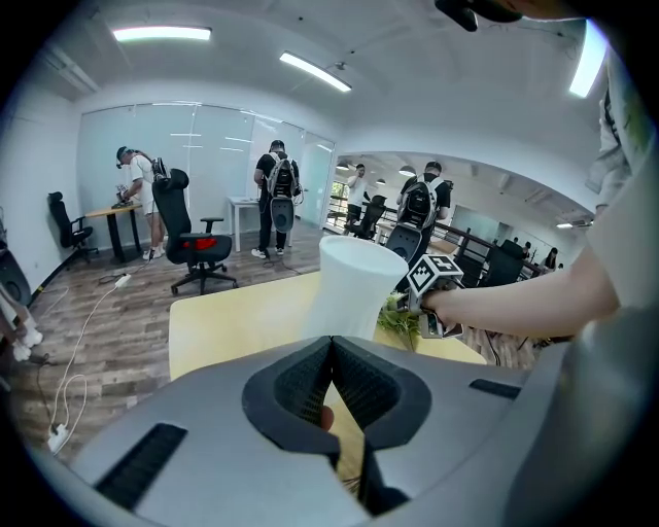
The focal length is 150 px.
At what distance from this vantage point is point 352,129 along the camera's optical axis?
3520mm

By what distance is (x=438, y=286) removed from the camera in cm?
28.4

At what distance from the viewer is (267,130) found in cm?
258.5

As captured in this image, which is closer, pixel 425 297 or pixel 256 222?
pixel 425 297

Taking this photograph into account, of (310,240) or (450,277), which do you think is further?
(310,240)

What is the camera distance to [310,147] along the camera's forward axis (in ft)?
11.266

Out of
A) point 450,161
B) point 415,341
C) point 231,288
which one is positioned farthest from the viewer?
point 450,161

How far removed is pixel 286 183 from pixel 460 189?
365.0 centimetres

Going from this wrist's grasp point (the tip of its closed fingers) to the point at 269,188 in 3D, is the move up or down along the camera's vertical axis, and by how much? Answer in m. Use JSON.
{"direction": "up", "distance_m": 0.972}

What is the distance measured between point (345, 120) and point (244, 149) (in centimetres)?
295.0

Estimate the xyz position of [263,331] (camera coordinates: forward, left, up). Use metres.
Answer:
(0.327, 0.159, -0.168)

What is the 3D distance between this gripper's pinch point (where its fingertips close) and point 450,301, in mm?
259

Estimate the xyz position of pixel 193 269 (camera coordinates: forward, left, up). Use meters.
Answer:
(1.484, 1.627, -0.106)

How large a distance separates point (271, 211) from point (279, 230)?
0.885ft

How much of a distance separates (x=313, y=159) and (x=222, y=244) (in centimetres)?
340.7

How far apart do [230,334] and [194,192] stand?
3.350 m

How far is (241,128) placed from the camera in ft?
7.391

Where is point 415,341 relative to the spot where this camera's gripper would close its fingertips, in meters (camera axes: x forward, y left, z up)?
(0.263, -0.225, -0.171)

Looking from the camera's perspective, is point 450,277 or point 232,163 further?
point 232,163

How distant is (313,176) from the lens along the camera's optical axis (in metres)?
3.874

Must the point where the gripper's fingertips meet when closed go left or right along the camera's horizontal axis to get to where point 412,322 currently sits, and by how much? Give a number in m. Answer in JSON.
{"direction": "right", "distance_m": 0.208}

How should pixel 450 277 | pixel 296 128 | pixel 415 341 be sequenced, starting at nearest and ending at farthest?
pixel 450 277
pixel 415 341
pixel 296 128

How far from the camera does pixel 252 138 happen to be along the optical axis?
8.172 ft

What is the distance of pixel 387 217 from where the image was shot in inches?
143.03

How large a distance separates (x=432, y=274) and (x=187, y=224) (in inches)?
77.81

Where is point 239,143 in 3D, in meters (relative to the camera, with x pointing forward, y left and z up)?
(2.377, 1.803, 2.299)

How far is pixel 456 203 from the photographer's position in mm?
2851
